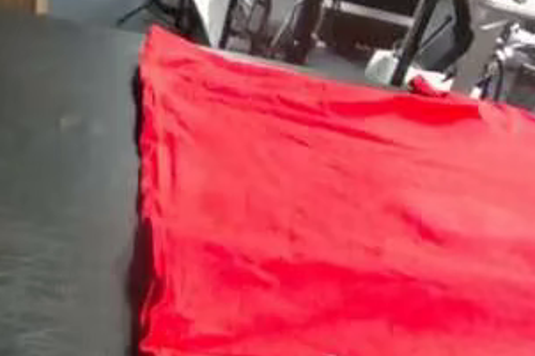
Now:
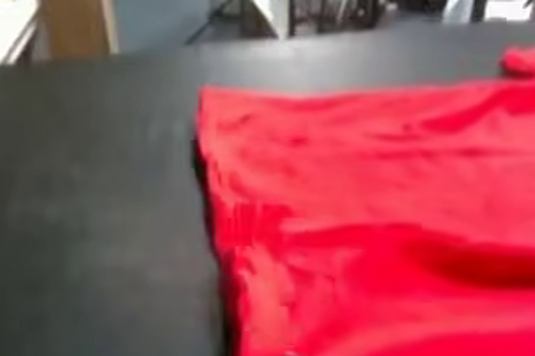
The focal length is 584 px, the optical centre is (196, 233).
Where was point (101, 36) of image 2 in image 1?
out of view
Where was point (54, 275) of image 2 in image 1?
out of view
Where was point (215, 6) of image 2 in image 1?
out of view
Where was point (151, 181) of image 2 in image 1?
[52, 188]
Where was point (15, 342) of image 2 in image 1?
out of view
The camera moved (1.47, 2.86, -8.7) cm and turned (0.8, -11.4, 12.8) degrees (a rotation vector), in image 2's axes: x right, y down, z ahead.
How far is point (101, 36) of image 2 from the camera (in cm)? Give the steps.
Match in image 1: out of view, so can't triangulate
Depth by eye ≈ 110.8 cm
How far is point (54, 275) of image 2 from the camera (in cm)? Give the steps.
Match in image 1: out of view, so can't triangulate
Depth by eye ≈ 34.3 cm
